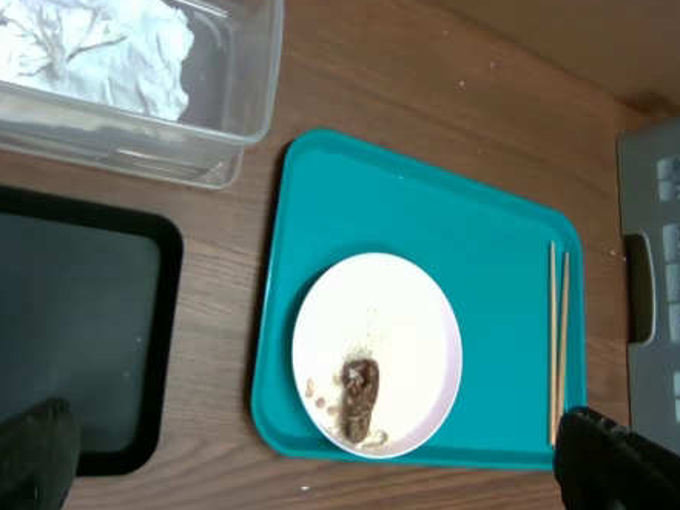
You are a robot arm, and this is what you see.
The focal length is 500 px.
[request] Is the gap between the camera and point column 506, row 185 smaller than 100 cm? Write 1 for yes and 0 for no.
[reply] 1
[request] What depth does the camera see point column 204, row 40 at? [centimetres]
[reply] roughly 45.5 cm
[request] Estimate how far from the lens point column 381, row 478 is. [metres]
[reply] roughly 0.467 m
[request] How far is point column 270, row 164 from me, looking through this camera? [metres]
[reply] roughly 0.470 m
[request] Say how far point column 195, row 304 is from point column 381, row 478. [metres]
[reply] roughly 0.236 m
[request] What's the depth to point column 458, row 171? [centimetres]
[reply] roughly 58.7 cm
